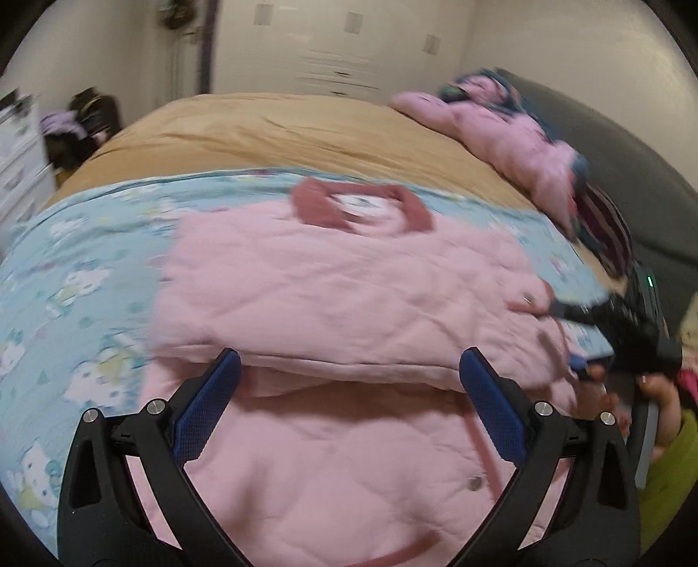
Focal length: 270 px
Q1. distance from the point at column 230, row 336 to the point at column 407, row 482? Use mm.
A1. 169 millimeters

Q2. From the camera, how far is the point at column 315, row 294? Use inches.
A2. 7.5 inches

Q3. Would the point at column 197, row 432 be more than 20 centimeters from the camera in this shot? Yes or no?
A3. No

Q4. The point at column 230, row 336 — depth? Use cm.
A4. 15.8 centimeters

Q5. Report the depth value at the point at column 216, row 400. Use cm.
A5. 8.3 centimeters

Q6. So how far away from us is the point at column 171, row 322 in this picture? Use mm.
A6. 152 millimeters

